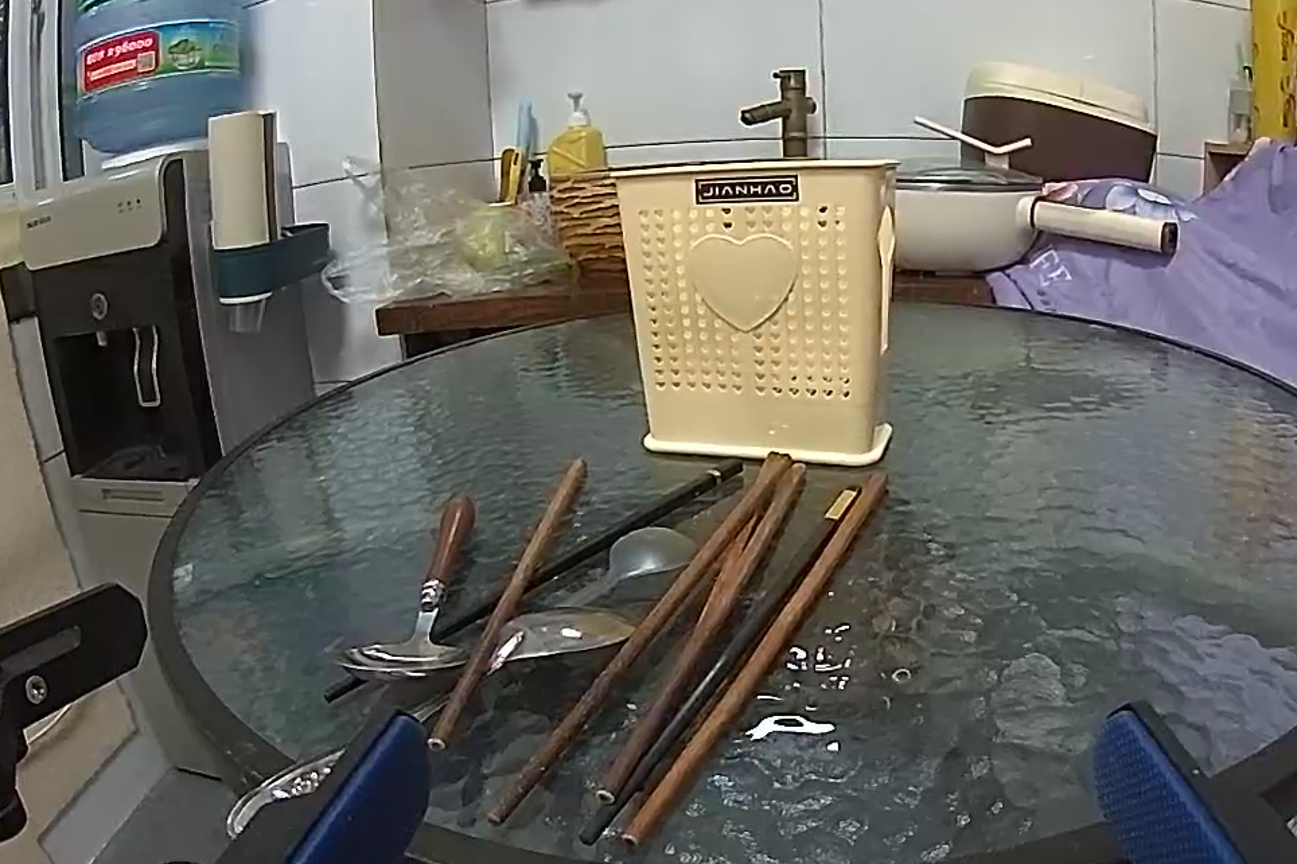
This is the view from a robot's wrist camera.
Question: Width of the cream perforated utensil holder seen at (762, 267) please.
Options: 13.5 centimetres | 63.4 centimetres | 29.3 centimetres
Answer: 13.5 centimetres

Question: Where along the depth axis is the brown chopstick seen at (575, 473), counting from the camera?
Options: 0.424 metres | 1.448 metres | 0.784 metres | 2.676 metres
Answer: 0.424 metres

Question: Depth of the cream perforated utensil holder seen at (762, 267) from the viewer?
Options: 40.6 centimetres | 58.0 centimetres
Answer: 40.6 centimetres

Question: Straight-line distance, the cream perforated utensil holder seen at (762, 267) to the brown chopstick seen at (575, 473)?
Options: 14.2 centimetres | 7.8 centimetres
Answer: 14.2 centimetres

